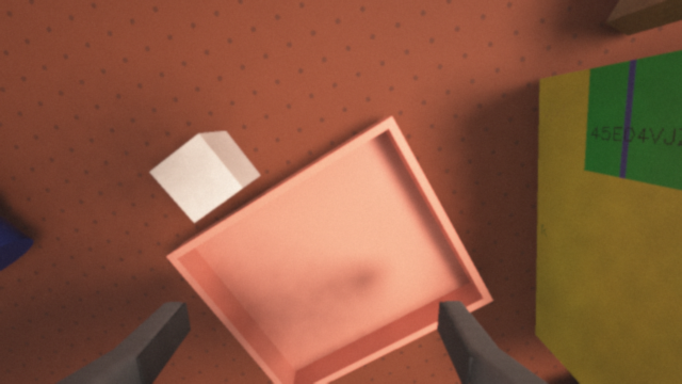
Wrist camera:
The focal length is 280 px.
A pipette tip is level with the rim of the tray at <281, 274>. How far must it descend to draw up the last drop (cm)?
1.3
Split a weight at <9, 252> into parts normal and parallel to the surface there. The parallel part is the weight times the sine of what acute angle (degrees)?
90
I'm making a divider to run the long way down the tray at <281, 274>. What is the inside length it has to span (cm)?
10.1
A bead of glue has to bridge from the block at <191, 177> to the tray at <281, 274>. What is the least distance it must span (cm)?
0.6
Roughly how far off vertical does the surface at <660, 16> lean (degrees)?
0
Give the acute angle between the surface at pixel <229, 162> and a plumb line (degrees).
1
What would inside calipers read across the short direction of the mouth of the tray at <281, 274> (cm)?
8.5
